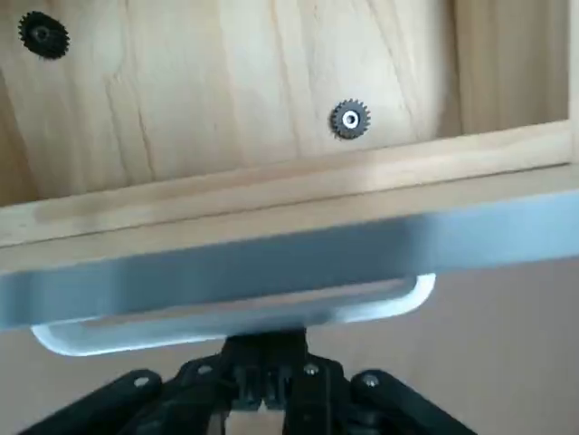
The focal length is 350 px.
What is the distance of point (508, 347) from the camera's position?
0.408m

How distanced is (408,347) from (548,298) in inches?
6.59

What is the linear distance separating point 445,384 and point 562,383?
5.32 inches

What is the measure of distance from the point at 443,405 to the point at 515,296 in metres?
0.158

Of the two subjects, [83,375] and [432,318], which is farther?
[83,375]

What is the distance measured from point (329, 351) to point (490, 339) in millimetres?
189

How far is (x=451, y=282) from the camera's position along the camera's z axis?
1.306ft

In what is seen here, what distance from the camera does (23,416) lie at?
1.501 feet

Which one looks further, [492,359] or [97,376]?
[97,376]

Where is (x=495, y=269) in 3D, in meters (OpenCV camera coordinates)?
(0.230, 0.055, 0.393)

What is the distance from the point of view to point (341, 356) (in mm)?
420

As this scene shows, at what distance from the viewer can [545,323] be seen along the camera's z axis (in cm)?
40.1

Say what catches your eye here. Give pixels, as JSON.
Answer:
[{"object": "drawer", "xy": [271, 137]}]

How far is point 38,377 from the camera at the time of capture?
1.464 ft

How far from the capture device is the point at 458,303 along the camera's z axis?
0.402 metres

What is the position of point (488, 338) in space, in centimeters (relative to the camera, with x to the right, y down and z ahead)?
(23.1, 13.7, 40.7)

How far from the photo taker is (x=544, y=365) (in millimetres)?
410
